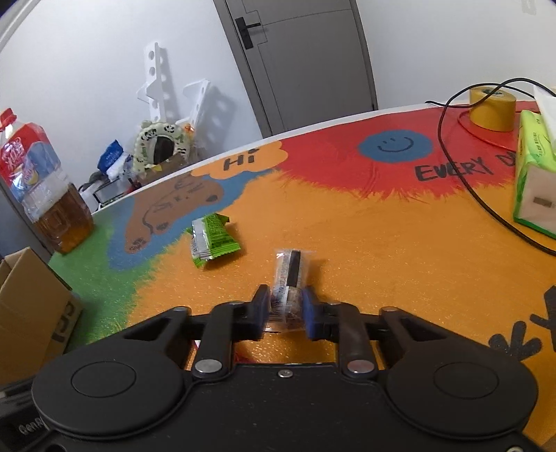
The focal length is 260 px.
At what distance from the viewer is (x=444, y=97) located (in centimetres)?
85.4

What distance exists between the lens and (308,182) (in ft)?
0.905

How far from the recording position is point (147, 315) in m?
0.198

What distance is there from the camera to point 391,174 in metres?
0.249

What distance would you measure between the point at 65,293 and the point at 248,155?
0.313 metres

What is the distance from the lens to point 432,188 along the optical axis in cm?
21.5

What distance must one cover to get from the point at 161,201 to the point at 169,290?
0.625ft

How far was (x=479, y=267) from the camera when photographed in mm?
143

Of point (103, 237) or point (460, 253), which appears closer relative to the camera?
point (460, 253)

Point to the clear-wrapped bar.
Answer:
[288,278]

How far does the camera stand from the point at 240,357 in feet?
0.488

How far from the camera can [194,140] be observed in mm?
1518

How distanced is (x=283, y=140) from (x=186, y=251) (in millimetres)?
230

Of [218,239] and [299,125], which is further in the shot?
[299,125]

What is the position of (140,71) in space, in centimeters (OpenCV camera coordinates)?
(-99.0, -107.8, 133.1)

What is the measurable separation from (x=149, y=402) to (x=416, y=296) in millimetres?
156

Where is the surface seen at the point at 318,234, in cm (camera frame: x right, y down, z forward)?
(2.8, 0.4, 21.5)

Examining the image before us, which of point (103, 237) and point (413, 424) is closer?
point (413, 424)
